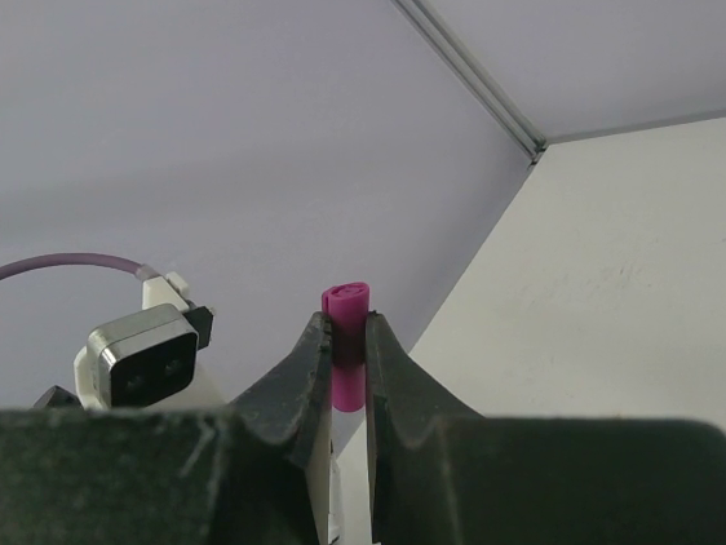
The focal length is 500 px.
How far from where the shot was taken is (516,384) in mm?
568

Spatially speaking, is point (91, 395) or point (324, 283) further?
point (324, 283)

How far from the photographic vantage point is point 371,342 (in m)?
0.120

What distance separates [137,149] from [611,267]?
60.2 cm

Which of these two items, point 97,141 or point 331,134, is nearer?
point 97,141

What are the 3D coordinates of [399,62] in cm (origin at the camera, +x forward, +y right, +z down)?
(78.7, 5.8, -33.1)

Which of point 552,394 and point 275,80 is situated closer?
point 552,394

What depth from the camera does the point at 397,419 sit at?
0.074m

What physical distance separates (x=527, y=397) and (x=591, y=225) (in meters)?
0.243

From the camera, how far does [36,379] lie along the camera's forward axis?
2.058 feet

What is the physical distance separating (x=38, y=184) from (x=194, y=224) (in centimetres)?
19.1

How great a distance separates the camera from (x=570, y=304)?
0.584m

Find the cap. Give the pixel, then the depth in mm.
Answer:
(349, 305), 139 mm

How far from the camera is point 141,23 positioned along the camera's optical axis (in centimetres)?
63.2

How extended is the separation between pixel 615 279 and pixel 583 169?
23.4 centimetres

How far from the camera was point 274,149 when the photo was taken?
0.723 meters

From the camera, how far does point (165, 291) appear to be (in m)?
0.260

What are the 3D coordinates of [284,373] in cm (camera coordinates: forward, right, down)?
(9.7, -1.5, 2.0)
